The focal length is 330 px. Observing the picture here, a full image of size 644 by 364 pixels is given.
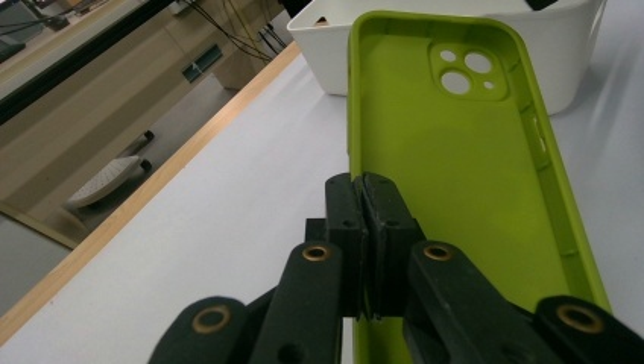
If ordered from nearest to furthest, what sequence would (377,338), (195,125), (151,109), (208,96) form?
1. (377,338)
2. (151,109)
3. (195,125)
4. (208,96)

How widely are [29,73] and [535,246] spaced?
1.405 meters

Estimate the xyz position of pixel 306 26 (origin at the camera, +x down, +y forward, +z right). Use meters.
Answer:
(-0.180, 0.381, -0.019)

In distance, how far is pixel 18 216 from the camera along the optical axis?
114.2cm

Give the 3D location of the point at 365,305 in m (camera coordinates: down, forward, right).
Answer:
(0.031, 0.082, 0.011)

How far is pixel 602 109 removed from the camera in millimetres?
250

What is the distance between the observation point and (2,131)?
1.077 metres

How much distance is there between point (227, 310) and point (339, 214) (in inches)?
1.34

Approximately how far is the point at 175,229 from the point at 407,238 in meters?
0.345

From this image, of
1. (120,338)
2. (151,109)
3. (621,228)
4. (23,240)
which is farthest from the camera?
(151,109)

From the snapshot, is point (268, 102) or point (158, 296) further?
point (268, 102)

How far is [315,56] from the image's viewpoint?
36.5 centimetres

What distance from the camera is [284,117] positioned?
424 millimetres

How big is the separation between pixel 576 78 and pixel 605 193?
88mm

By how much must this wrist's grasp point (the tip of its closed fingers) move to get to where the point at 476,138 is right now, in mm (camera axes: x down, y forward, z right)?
(-23, 2, 44)

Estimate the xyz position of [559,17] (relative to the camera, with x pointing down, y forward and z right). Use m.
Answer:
(-0.102, 0.202, 0.147)

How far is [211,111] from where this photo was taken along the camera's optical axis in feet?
6.427

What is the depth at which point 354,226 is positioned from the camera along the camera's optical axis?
0.250ft

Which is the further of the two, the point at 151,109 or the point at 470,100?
the point at 151,109

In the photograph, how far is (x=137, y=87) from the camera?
1.310 meters

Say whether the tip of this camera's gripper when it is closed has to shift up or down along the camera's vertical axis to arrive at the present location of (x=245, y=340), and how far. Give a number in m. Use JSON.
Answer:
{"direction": "down", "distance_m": 0.019}

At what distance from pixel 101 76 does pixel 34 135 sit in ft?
0.993

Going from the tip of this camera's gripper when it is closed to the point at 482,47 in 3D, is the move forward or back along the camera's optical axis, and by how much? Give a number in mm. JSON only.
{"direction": "forward", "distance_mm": 33}

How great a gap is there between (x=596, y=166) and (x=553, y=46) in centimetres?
8.7

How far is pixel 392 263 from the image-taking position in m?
0.075

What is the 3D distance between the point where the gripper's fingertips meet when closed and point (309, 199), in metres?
0.202

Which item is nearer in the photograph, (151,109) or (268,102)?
(268,102)
